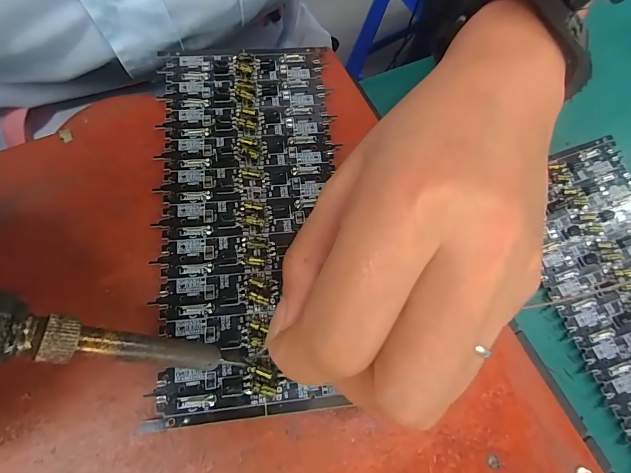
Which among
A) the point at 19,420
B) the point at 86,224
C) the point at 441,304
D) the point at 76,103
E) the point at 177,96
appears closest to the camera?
the point at 441,304

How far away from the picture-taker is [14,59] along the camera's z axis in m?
0.171

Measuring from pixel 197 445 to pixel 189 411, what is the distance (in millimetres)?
11

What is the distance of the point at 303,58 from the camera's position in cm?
18.4

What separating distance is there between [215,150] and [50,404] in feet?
0.371

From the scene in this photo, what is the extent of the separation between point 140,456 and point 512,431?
0.434 ft

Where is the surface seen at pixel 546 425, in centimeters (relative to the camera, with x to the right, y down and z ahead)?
(8.6, 7.0, 14.1)

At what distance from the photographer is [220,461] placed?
12.7 cm

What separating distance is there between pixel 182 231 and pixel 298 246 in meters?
0.056

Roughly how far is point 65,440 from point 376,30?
87.2 cm

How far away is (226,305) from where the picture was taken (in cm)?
14.1

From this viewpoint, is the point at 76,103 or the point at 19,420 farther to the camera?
the point at 76,103

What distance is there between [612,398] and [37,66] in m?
0.321

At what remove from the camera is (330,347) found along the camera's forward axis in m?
0.085

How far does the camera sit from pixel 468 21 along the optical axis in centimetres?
15.8

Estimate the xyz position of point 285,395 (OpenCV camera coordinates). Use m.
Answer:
(-0.011, 0.057, 0.133)

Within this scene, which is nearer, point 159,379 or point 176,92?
point 159,379

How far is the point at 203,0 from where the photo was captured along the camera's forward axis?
0.179 metres

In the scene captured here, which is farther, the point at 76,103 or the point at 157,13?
the point at 76,103

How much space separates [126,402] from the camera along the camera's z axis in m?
0.130

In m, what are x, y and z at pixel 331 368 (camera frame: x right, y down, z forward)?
(0.004, 0.030, 0.086)

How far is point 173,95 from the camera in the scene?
170mm

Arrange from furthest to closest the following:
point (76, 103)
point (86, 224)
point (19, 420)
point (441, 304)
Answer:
point (76, 103) > point (86, 224) > point (19, 420) > point (441, 304)
